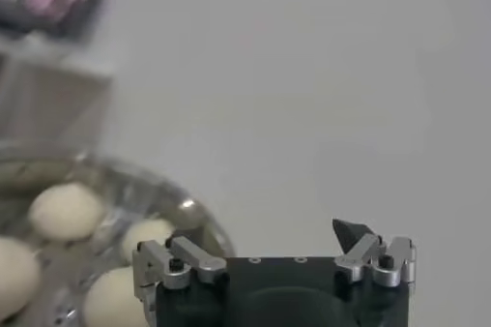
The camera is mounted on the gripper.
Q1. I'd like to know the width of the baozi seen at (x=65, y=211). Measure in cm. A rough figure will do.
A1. That'd be about 7 centimeters.

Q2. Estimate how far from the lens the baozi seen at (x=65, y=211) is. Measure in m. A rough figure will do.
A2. I'd estimate 0.37 meters.

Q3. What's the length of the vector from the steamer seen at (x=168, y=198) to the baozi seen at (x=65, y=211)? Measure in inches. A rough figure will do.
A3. About 5 inches, straight-line.

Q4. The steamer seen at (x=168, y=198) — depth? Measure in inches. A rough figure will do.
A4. Roughly 17 inches.

